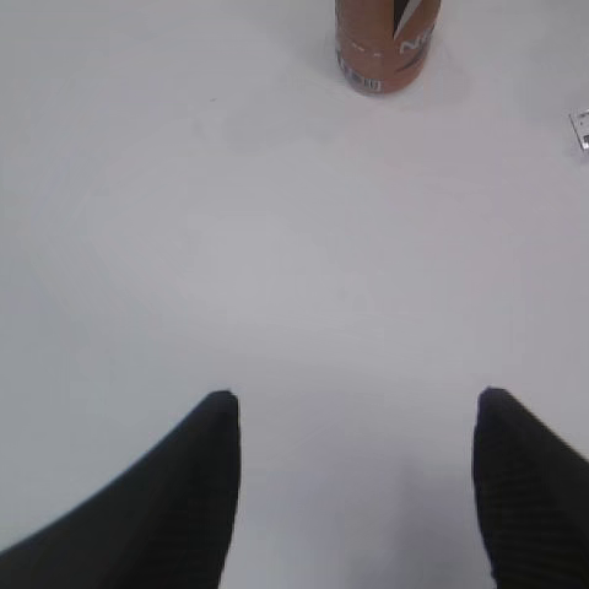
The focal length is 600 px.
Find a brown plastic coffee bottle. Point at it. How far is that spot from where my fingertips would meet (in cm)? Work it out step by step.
Where the fingertips would meet: at (356, 432), depth ≈ 12.0 cm
Brown plastic coffee bottle: at (384, 36), depth ≈ 31.4 cm
Ahead = object depth - fingertip depth = 31.4 - 12.0 = 19.4 cm
Right of the fingertips ≈ 1.8 cm
Down from the fingertips ≈ -15.5 cm
Straight-line distance = √(ahead² + right² + down²) = √(19.4² + 1.8² + (-15.5)²) = 24.9 cm
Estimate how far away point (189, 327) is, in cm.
36.6
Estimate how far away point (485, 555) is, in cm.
35.0
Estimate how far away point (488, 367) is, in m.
0.363
